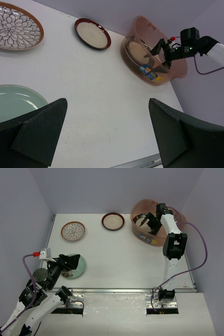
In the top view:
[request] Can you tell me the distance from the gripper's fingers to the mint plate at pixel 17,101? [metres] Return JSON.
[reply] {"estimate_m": 0.333}
